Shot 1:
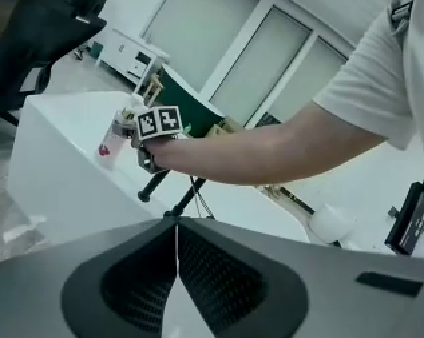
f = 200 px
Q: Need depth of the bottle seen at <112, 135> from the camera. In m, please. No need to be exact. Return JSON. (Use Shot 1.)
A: {"estimate_m": 0.5}
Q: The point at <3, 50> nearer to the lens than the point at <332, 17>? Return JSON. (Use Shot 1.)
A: {"estimate": true}
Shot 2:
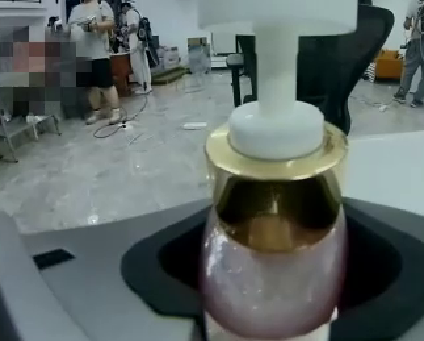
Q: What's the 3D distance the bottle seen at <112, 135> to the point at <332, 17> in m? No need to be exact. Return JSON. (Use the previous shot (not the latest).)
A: {"estimate_m": 3.8}
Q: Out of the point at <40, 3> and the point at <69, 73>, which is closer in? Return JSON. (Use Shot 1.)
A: {"estimate": "point at <40, 3>"}
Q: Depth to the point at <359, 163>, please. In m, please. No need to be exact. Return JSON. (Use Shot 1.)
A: {"estimate_m": 3.4}
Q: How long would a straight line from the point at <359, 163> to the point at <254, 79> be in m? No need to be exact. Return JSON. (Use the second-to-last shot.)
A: {"estimate_m": 2.4}
